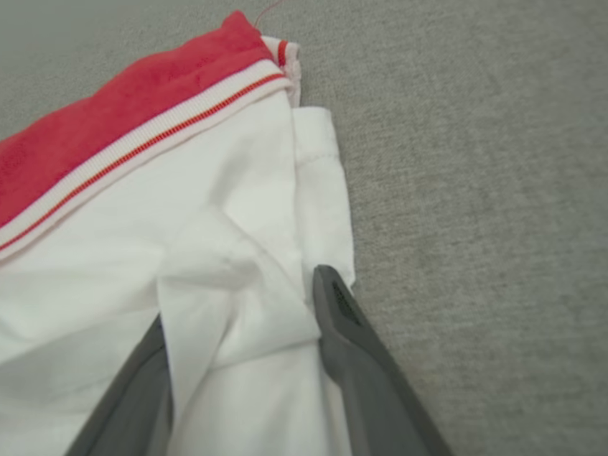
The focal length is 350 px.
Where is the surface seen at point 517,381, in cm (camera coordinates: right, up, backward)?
(4.4, -3.2, -7.8)

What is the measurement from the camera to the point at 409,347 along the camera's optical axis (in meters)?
0.09

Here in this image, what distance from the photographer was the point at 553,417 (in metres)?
0.07

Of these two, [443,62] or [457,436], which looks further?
[443,62]

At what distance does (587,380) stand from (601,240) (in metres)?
0.03

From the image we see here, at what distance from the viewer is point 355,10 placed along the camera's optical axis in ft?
0.53

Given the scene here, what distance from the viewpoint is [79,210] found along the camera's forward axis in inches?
4.52

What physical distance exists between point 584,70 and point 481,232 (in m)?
0.07

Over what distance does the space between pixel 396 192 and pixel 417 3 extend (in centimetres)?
9.7

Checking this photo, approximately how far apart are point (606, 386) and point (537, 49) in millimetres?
104

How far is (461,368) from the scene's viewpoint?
0.08m

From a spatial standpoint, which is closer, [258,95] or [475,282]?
[475,282]

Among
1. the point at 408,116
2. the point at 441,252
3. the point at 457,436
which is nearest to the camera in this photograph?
the point at 457,436

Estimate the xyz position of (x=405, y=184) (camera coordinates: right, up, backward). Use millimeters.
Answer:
(29, 13, -108)

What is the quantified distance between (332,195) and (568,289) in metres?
0.06

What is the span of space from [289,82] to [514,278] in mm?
92

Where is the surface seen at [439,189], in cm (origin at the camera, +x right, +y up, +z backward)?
(3.7, 1.1, -10.4)

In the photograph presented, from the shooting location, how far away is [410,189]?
106 millimetres

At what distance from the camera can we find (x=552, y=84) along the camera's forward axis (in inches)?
4.57

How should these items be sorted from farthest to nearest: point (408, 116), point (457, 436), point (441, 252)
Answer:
point (408, 116) > point (441, 252) > point (457, 436)

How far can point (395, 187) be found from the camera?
0.354 ft

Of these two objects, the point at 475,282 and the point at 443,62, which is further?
the point at 443,62

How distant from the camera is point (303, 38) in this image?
0.521 feet
